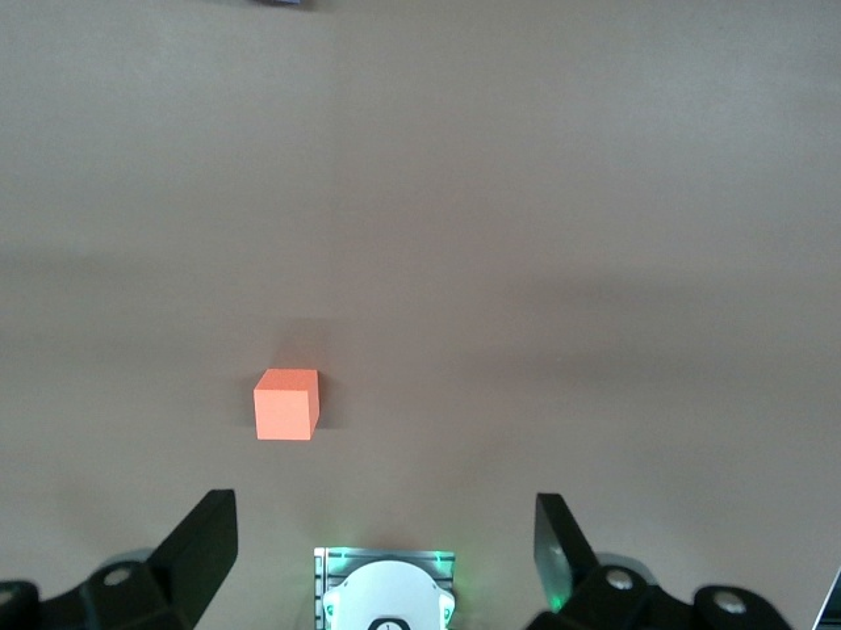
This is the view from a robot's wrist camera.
If I wanted my jaws lined up with the orange block near (284,393), how far would I slide sideways? In millimeters, please.

left 139

How far back from the lens is the orange block near (284,393)? In millimeters, please. Number only.

561

